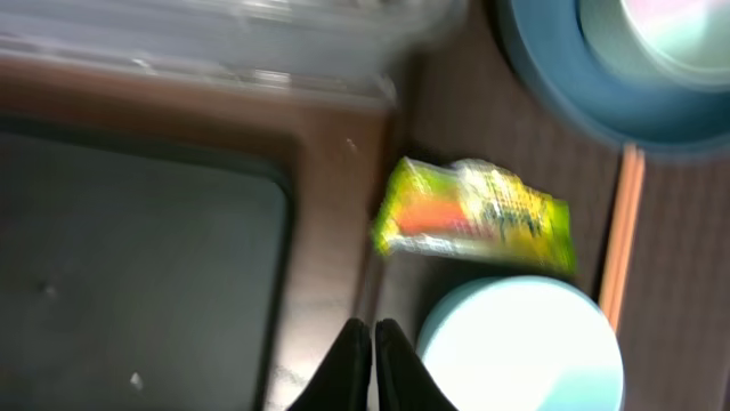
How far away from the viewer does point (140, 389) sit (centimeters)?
21.9 centimeters
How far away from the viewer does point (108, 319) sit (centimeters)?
21.5 centimeters
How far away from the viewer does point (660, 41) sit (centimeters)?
22.7 centimeters
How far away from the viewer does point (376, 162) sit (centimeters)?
23.4 centimeters
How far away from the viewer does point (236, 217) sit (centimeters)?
22.3 centimeters
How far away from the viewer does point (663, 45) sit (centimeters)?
22.6 centimeters
